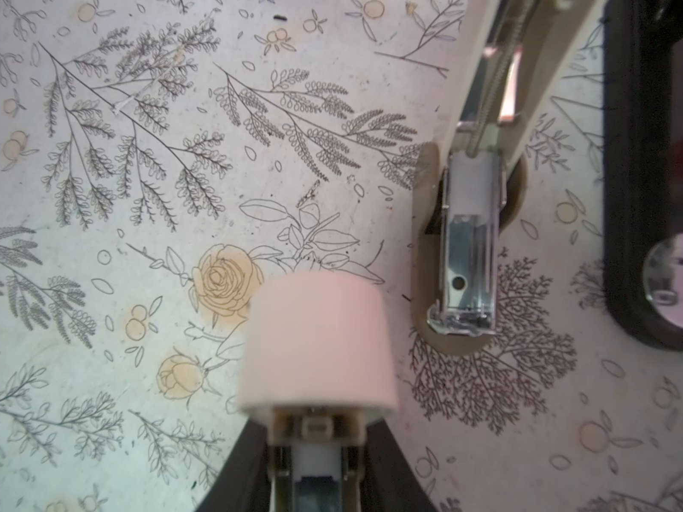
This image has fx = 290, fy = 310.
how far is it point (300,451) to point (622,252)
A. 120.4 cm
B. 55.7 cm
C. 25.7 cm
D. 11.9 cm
D. 11.9 cm

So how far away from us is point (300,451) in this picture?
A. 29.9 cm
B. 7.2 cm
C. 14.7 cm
B. 7.2 cm

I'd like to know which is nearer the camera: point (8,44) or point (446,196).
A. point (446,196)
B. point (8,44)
A. point (446,196)

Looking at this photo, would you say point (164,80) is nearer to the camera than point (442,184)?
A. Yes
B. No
B. No

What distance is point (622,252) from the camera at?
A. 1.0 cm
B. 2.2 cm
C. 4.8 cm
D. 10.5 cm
D. 10.5 cm

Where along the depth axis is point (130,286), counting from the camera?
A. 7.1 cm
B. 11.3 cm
B. 11.3 cm

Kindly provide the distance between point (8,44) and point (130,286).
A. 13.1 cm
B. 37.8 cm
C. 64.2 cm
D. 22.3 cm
A. 13.1 cm

